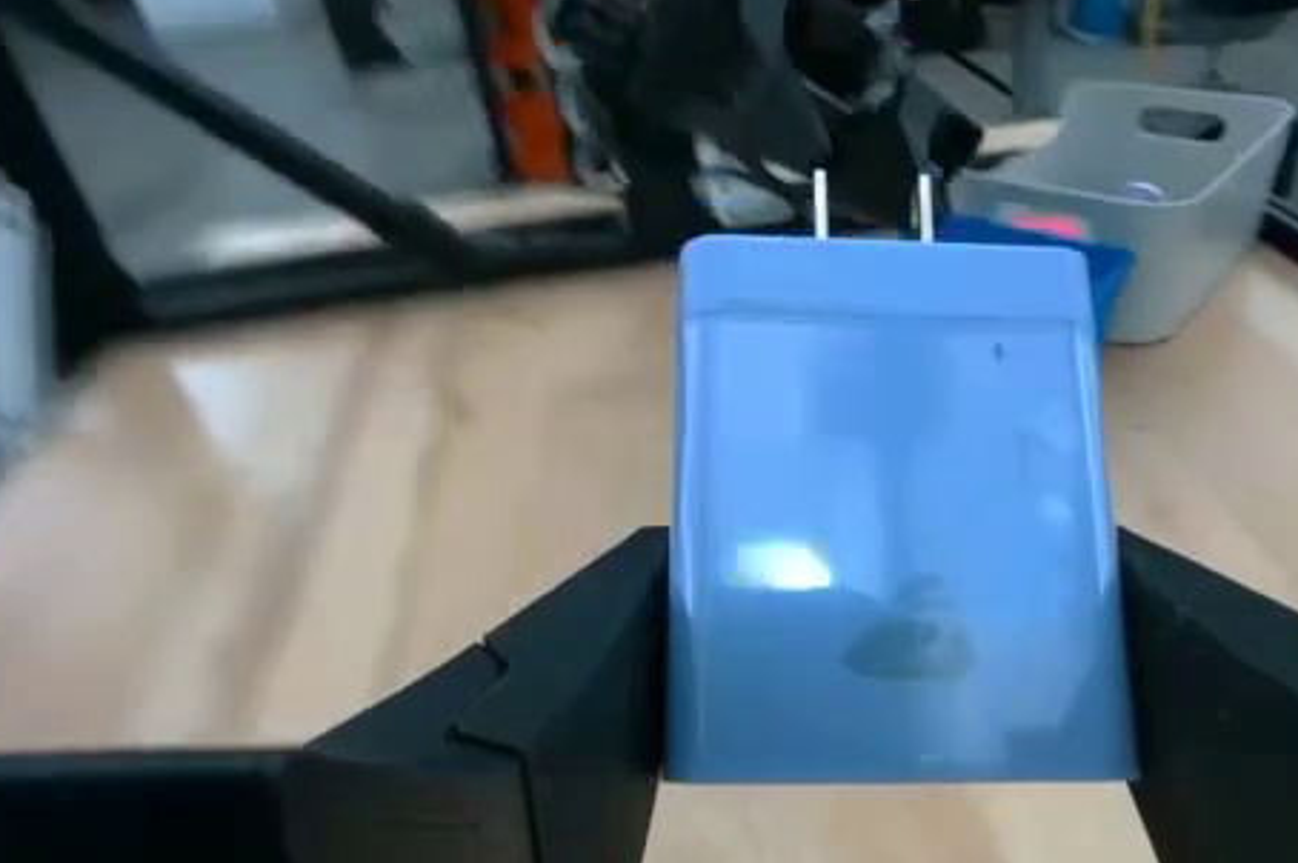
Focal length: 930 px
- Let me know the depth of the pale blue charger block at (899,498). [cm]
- 8.9 centimeters
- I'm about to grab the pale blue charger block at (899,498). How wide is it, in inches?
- 1.7 inches
